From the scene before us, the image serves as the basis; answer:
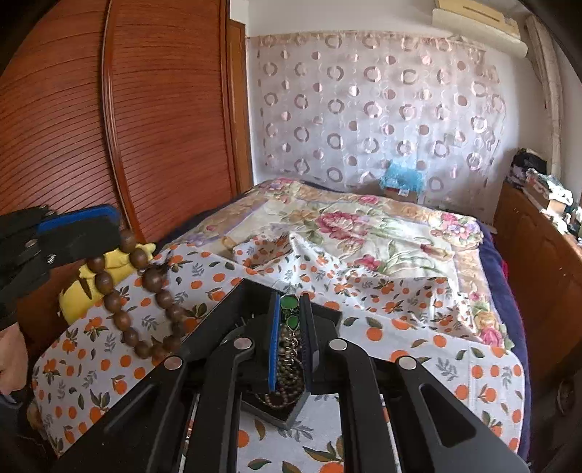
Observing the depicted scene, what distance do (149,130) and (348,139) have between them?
157.9 cm

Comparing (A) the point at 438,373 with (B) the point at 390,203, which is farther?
(B) the point at 390,203

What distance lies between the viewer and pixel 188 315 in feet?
0.95

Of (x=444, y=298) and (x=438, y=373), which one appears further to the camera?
(x=444, y=298)

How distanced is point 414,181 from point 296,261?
1.50 metres

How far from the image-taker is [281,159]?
2133 millimetres

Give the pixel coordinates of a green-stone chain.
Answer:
[290, 313]

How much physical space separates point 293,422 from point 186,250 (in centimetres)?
37.1

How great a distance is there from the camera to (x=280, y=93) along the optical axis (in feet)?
5.74

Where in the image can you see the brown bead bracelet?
[146,287]

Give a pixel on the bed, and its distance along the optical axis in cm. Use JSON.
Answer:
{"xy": [399, 233], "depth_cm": 97.8}

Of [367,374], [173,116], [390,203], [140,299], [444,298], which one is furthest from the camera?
[390,203]

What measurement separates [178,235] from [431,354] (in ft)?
3.20

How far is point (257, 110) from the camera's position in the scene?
1933 millimetres

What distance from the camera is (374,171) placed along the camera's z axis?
181.8cm

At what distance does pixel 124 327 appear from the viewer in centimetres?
9.5

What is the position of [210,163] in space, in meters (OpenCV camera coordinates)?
(-0.435, -0.450, 1.115)

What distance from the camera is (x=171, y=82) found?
70.5 centimetres

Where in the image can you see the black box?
(287,411)

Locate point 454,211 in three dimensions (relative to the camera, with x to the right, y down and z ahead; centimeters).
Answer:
(144.1, -29.7, 156.7)

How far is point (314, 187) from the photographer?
142.4 cm
